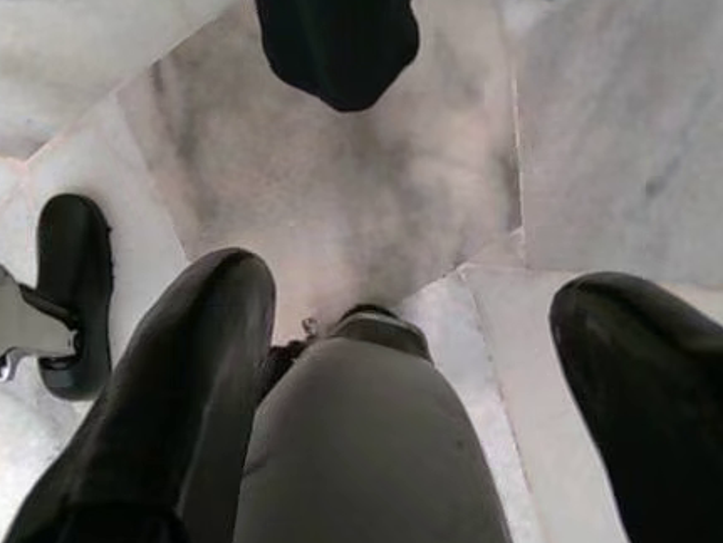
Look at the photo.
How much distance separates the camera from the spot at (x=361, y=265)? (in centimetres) Maybe 62.1 cm.
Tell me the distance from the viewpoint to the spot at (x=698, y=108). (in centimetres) Close to 60.4 cm.
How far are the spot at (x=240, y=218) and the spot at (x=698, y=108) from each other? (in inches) 16.0 in
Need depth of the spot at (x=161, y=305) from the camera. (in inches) It's about 3.2 in away.
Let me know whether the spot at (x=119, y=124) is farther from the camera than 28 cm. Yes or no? Yes.
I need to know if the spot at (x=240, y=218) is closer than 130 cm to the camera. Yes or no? Yes.
